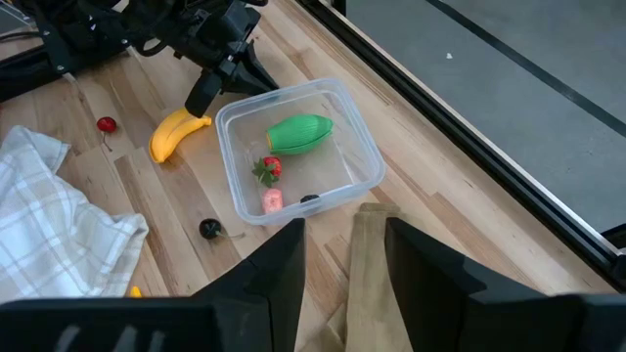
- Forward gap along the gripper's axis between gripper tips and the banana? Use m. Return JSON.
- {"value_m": 0.346}
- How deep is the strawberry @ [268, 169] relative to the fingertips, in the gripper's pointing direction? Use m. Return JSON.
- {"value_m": 0.277}
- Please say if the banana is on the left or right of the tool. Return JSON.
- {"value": "left"}
